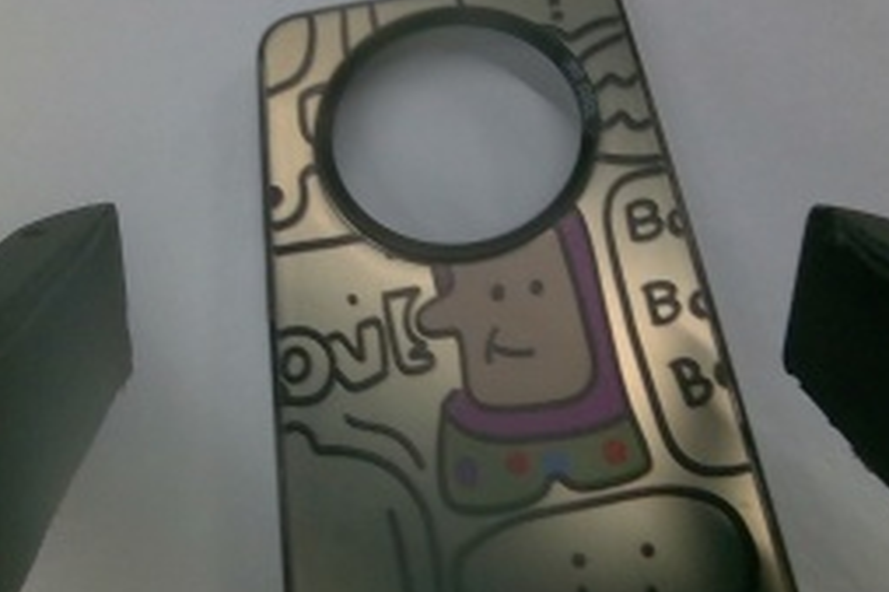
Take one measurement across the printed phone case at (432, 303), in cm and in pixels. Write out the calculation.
Real span ≈ 7.8 cm
Edges: (275, 314), (705, 286)
Span in pixels = √((705 - 275)² + (314 - 286)²) = 431 px
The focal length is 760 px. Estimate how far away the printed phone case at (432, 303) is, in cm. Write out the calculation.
Depth = focal length · real span / span in pixels = 760 · 7.8 / 431 = 13.8 cm
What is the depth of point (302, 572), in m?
0.125
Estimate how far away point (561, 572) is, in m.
0.120
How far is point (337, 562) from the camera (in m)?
0.125
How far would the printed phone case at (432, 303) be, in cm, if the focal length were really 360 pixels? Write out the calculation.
Depth = focal length · real span / span in pixels = 360 · 7.8 / 431 = 6.5 cm
